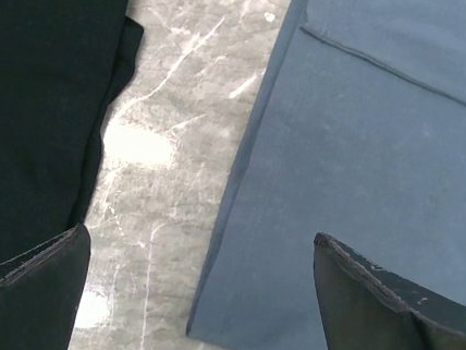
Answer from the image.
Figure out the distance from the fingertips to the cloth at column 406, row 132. ~237 mm
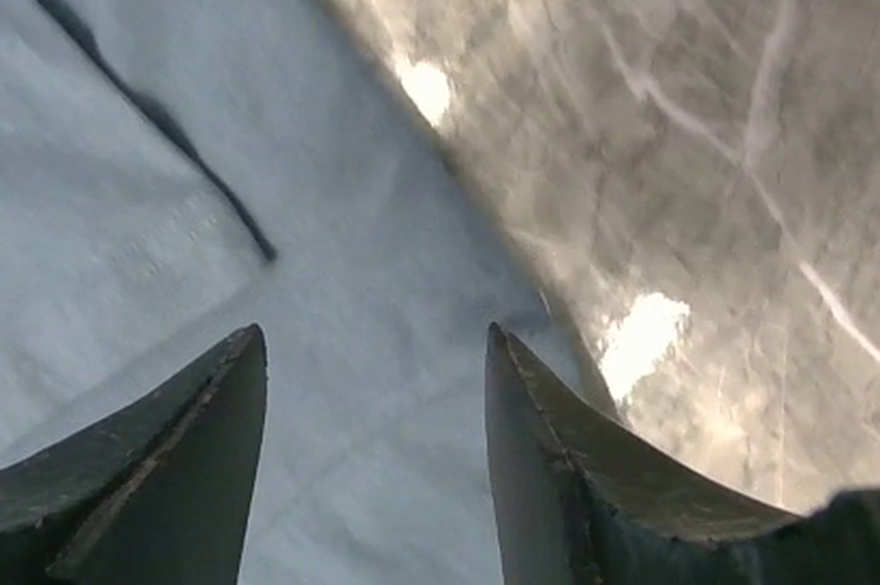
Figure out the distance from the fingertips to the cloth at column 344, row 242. ~37 mm
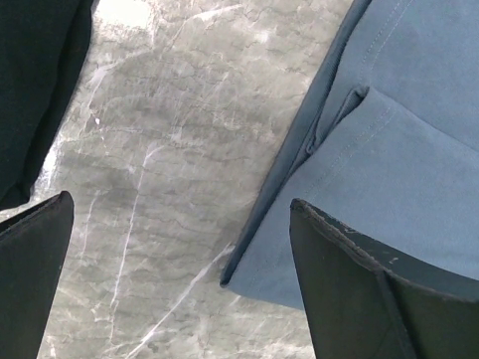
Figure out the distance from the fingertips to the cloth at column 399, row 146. ~143 mm
